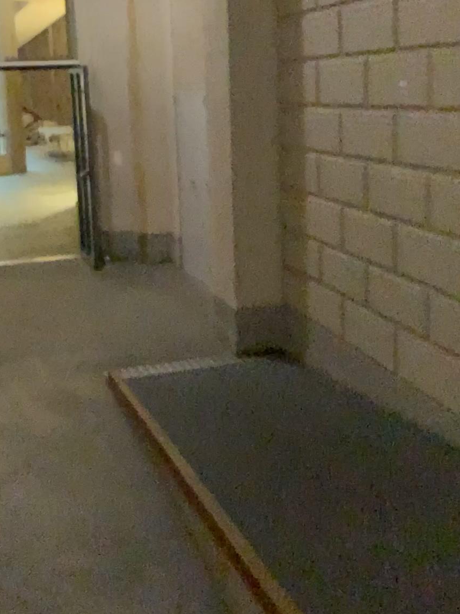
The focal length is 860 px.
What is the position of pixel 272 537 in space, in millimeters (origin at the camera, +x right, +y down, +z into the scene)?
(152, 834, 3243)

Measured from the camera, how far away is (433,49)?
12.6 ft

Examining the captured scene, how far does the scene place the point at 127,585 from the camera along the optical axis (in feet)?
11.3

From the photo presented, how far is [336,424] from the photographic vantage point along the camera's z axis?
4.49 meters

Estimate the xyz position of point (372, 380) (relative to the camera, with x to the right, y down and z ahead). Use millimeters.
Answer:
(793, 403, 4887)

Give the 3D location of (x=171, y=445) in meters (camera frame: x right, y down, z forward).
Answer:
(-0.27, 0.64, 4.11)

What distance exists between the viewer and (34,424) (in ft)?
16.3

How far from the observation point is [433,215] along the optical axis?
404 centimetres

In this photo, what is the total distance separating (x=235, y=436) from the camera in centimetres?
434

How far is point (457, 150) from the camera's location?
3766 mm

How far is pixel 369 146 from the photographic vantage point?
182 inches

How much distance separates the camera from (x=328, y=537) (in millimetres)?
3213
